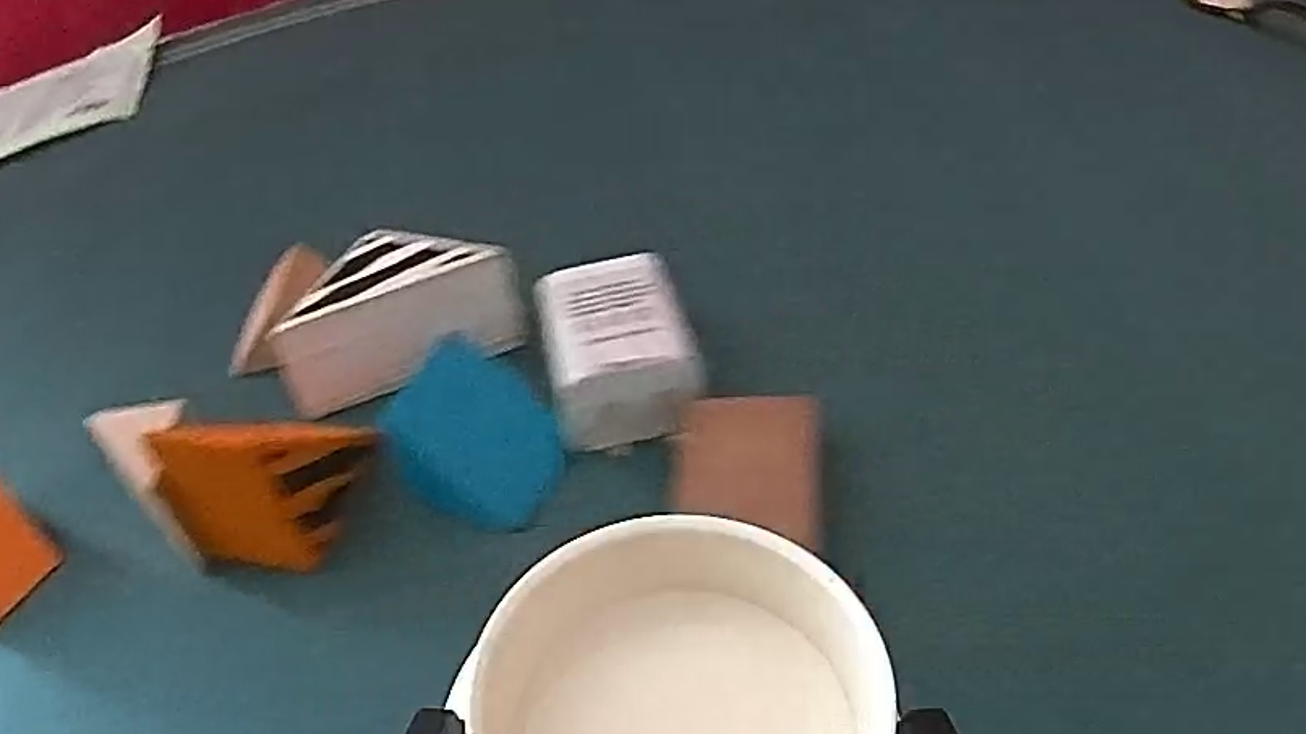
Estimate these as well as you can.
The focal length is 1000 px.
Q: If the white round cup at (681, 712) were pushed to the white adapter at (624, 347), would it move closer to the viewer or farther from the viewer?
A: farther
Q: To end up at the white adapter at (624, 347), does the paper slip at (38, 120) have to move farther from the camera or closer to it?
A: closer
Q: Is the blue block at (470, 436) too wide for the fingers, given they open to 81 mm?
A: no
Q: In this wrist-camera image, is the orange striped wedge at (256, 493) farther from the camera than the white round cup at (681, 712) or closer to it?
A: farther
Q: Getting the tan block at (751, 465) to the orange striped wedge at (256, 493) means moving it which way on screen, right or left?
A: left
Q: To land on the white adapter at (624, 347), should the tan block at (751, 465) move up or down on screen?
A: up
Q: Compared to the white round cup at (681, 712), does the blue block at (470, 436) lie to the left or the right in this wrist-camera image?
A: left
